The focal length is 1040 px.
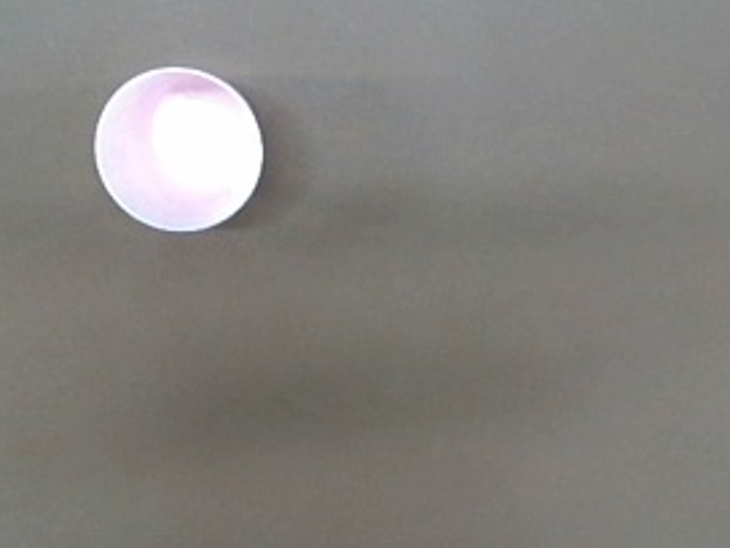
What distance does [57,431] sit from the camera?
60.3cm

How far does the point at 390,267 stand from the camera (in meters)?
0.581

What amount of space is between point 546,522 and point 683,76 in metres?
0.272

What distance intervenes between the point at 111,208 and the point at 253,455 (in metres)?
0.164

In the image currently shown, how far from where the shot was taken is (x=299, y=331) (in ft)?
1.937

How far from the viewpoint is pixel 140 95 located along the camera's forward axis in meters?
0.510

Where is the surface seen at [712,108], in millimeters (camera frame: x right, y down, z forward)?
(189, -90, 561)

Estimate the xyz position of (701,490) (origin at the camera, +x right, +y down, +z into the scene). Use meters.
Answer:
(0.204, 0.131, 0.620)

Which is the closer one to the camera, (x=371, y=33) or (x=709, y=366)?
(x=371, y=33)

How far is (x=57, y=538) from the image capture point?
620 mm

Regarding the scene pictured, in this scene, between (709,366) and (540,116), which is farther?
(709,366)

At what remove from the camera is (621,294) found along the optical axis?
23.13 inches

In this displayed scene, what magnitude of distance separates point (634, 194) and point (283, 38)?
8.23 inches

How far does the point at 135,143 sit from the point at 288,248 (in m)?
0.108

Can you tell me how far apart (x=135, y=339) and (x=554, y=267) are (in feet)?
0.784

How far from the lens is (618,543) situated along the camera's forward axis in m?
0.628

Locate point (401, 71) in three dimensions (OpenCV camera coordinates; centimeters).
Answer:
(1.9, -10.7, 55.4)

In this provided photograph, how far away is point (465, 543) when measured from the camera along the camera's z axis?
62.6 cm

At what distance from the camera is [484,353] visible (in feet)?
1.953

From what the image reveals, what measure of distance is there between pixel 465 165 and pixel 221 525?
0.843 ft
